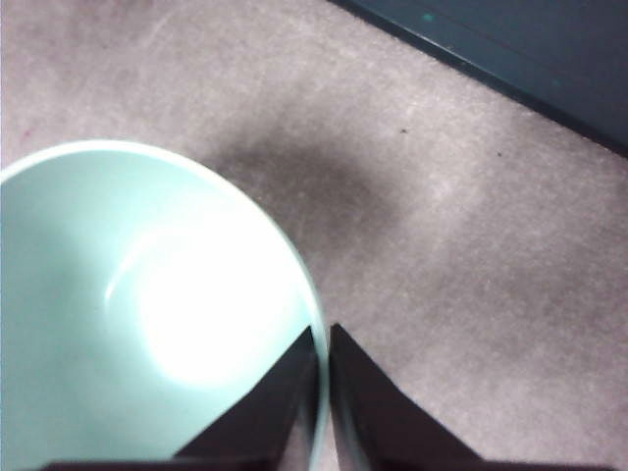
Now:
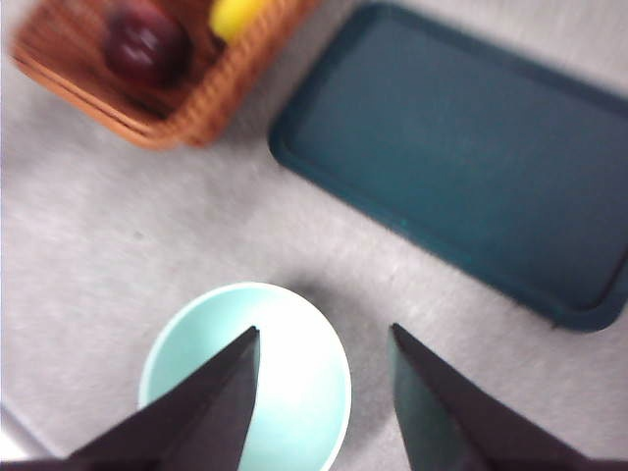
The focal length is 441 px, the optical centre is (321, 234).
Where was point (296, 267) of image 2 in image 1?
[231, 119]
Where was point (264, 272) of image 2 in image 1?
[175, 131]
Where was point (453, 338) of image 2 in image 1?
[515, 236]
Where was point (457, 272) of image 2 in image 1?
[528, 114]
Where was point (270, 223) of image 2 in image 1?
[179, 39]
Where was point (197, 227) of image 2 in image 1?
[56, 55]
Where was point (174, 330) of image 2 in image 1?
out of view
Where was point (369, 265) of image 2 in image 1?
[361, 109]
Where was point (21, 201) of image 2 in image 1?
out of view
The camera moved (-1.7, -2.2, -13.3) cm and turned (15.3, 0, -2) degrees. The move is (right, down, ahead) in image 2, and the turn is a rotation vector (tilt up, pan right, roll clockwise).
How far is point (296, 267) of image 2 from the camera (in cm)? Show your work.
Same point in image 1: (231, 119)
Lens distortion: small
Without the rotation = (231, 119) rotated by (-15.3, 0, 2) degrees = (236, 236)
Disparity in x = 236 - 296 = -60 px
Pixels from centre = 236 - 321 = -85 px
Depth = (focal length × move right - pixels from centre × move ahead) / disparity = (441 × (-1.7) - (-85) × (-13.3)) / (-60) = (-749.7 - 1130.5) / (-60) = -1880.2 / (-60) = 31.3 cm
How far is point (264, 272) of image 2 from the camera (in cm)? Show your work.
Same point in image 1: (175, 131)
Lens distortion: small
Without the rotation = (175, 131) rotated by (-15.3, 0, 2) degrees = (180, 246)
Disparity in x = 180 - 264 = -84 px
Pixels from centre = 180 - 321 = -141 px
Depth = (focal length × move right - pixels from centre × move ahead) / disparity = (441 × (-1.7) - (-141) × (-13.3)) / (-84) = (-749.7 - 1875.3) / (-84) = -2625 / (-84) = 31.2 cm
